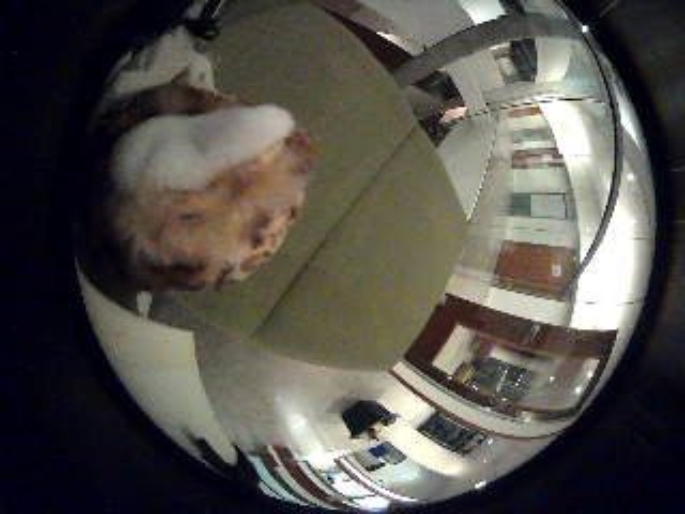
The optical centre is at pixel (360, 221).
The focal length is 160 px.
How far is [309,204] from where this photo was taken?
0.288 metres

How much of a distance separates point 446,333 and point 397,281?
1275mm

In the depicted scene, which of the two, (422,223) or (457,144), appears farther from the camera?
(457,144)

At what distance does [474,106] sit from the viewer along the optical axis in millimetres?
3069

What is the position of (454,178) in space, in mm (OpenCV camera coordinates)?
(1702, -731, 2568)

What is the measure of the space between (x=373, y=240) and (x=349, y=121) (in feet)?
0.920

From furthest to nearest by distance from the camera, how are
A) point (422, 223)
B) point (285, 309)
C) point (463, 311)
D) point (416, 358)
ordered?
point (463, 311)
point (416, 358)
point (422, 223)
point (285, 309)

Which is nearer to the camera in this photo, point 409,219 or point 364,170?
point 364,170

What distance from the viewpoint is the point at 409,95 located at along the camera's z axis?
15.601ft

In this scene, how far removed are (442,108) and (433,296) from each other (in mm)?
7406

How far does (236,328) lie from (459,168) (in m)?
3.496

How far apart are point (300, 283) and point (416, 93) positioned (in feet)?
22.147

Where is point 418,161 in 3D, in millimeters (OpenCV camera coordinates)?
(175, -174, 450)

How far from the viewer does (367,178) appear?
1.162ft

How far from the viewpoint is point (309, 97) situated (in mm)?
266

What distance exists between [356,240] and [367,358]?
0.398 meters

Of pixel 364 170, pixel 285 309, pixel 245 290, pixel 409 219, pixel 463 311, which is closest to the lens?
pixel 245 290

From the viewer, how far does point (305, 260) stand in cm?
29.0

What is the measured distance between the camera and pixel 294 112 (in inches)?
10.02

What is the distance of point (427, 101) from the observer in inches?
197.86

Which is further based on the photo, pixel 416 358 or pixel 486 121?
pixel 486 121

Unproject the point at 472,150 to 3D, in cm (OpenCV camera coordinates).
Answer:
(237.8, -145.7, 279.3)

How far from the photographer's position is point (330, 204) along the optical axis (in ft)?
1.021
